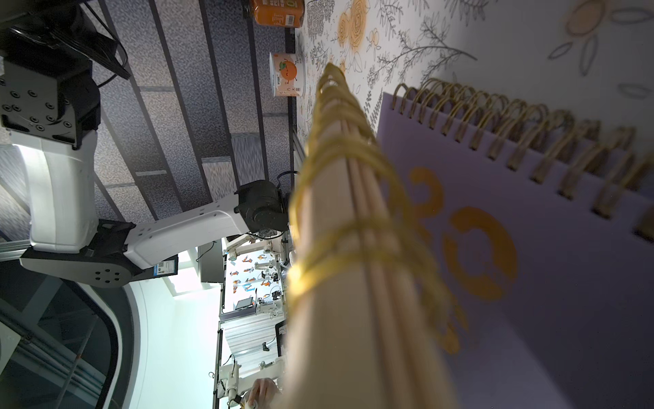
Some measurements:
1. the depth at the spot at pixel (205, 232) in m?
about 0.399m
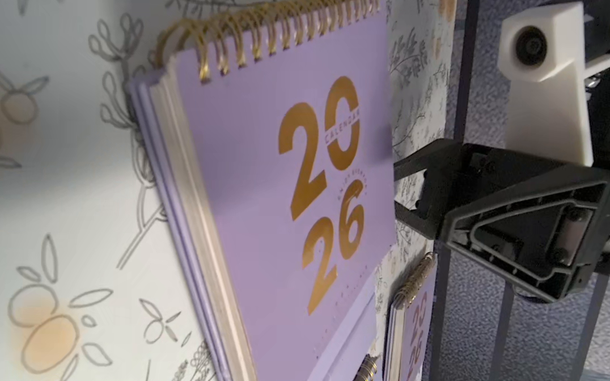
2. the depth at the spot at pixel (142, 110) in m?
about 0.096m
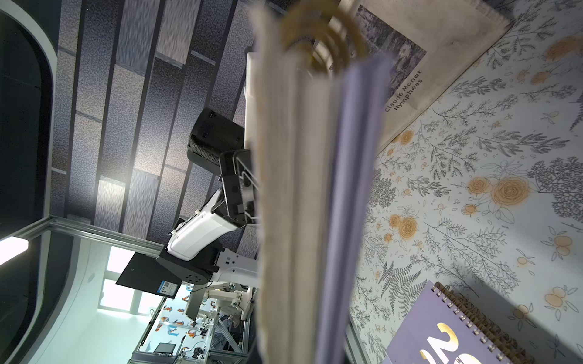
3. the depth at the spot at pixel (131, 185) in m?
about 0.717m
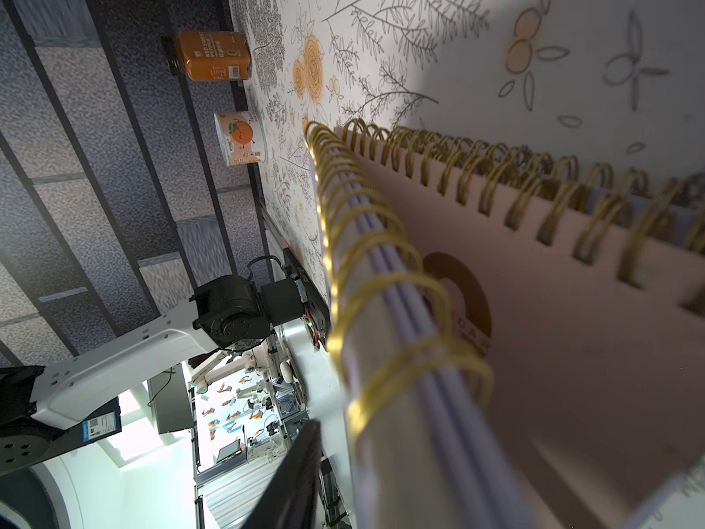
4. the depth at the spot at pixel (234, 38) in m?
about 0.420m
